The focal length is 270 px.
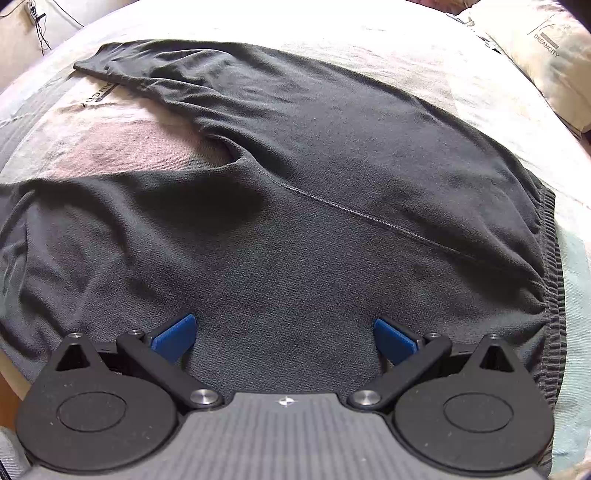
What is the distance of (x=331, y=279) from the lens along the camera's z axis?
15.3 cm

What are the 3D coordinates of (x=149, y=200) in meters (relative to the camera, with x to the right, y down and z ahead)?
(-0.098, -0.039, 0.175)

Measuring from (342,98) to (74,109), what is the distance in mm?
359

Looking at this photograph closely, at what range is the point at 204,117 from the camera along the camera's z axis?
0.720 feet

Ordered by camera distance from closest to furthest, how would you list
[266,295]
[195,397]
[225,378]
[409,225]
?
[195,397] → [225,378] → [266,295] → [409,225]

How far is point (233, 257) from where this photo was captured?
15.8cm

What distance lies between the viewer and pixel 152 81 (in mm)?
255

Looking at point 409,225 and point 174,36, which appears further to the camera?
point 174,36

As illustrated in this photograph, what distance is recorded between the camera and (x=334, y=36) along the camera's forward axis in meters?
0.33

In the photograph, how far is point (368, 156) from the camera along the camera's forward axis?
0.20m

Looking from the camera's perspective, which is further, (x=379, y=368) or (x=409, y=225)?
(x=409, y=225)

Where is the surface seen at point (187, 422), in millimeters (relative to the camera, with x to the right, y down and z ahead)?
(-22, 36, 48)

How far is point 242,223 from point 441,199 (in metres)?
0.15

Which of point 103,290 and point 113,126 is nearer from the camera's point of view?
point 103,290

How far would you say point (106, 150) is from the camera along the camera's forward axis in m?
0.21

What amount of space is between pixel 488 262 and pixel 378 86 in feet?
0.72

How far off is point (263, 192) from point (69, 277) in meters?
0.15

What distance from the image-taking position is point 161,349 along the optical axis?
0.09 metres

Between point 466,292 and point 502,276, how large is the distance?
36mm

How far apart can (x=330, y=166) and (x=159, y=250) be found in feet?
0.43

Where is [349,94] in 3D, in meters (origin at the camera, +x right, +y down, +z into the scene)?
(0.062, -0.163, 0.241)

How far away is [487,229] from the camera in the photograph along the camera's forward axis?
0.549 feet

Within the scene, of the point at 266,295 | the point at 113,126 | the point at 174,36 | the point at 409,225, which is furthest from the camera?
the point at 174,36
